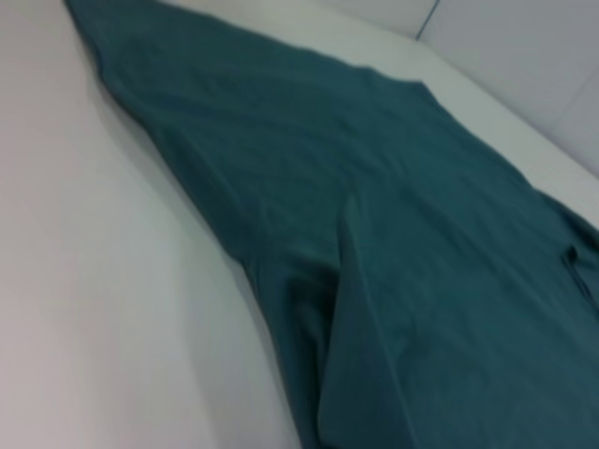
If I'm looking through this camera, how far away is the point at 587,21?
98.3 centimetres
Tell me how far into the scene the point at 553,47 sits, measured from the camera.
103.0 centimetres
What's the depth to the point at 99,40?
47.6 centimetres
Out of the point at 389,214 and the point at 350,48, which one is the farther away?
the point at 350,48
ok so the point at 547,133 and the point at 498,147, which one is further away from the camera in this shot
the point at 547,133
